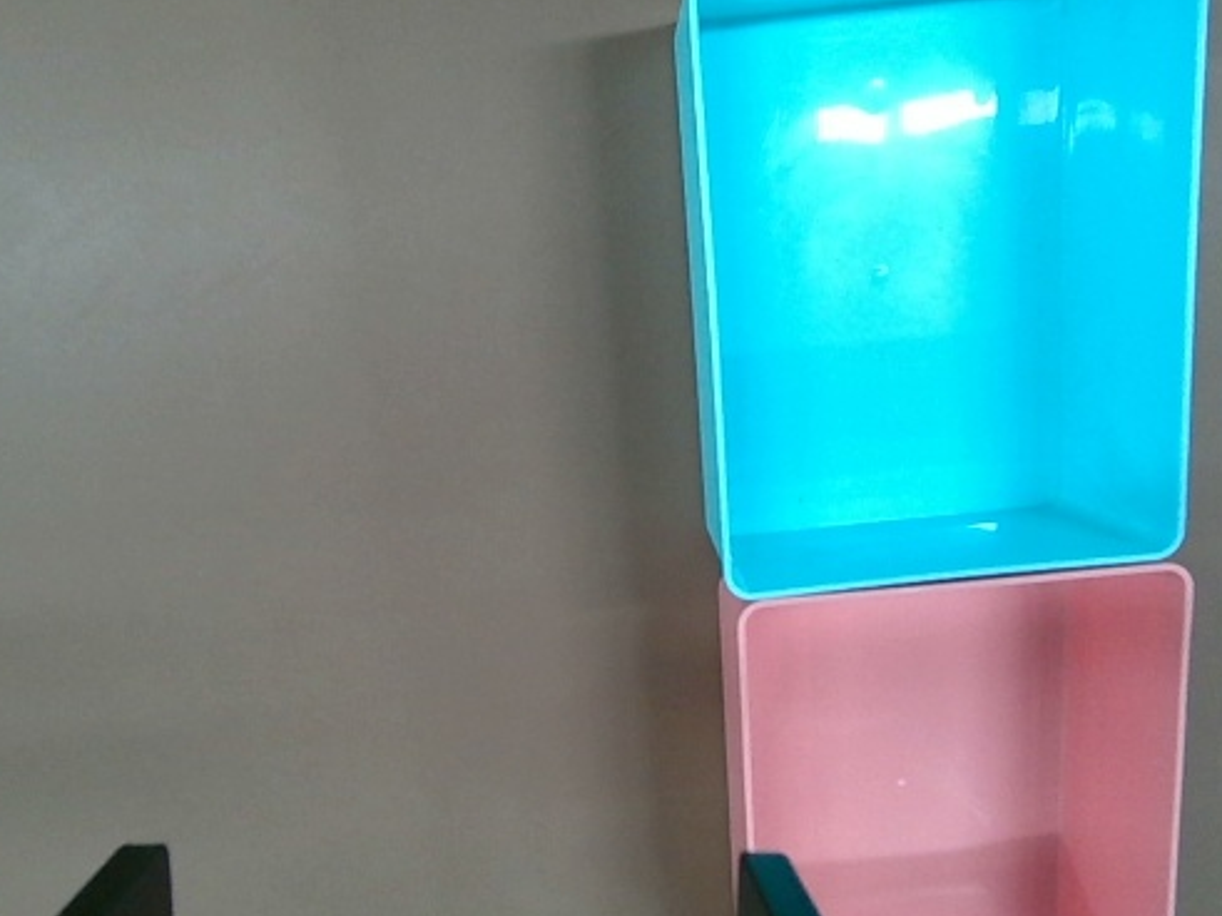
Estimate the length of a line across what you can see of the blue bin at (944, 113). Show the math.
Actual size ≈ 24.4 cm
Edges: (693, 260), (1193, 260)
Size in the image = 1193 − 693 = 500 px
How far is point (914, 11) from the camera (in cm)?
53.7
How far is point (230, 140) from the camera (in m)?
0.549
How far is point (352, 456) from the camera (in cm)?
58.6
